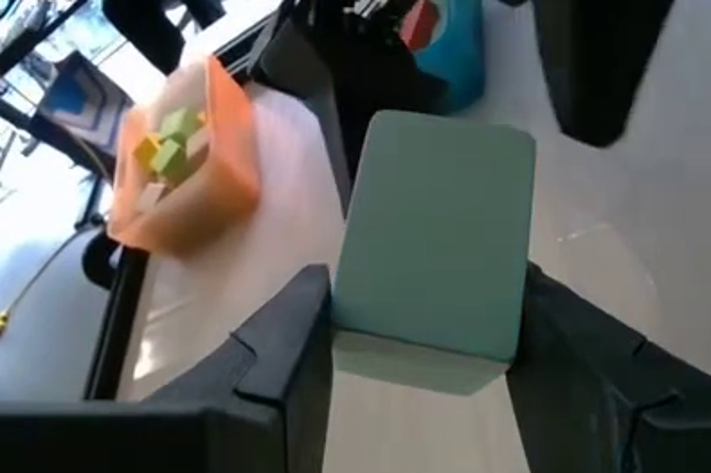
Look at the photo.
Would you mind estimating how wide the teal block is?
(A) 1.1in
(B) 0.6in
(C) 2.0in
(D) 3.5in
(A)
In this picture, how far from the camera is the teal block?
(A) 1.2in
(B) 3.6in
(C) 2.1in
(B)
